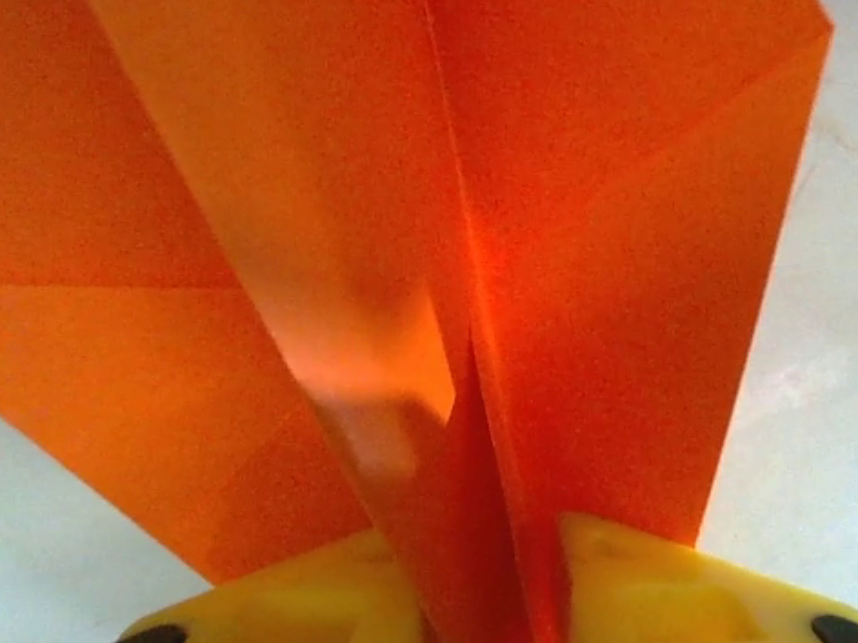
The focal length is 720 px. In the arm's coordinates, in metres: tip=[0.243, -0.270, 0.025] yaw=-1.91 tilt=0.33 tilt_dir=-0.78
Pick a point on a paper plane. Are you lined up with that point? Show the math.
Paper plane: pixel (595, 177)
Spot straight below the gripper: (498, 548)
Gap right in the image ≈ 0.013 m
Gap up in the image ≈ 0.048 m
Image right, in the arm's axes = (cos(yaw), sin(yaw)) = (cos(-1.91), sin(-1.91)) = (-0.333, -0.943)
Image up, in the arm's axes = (-sin(yaw), cos(yaw)) = (0.943, -0.333)
Move = gap right * image right + gap up * image up = 0.013 * (-0.333, -0.943) + 0.048 * (0.943, -0.333) = (0.041, -0.028) m
Goal = tip + move = (0.243, -0.270) + (0.041, -0.028) = (0.284, -0.298) m
Distance to move = sqrt(0.041^2 + (-0.028)^2) = 0.050 m
Lined up (within 0.02 m)? 0.050 >= 0.02, so no
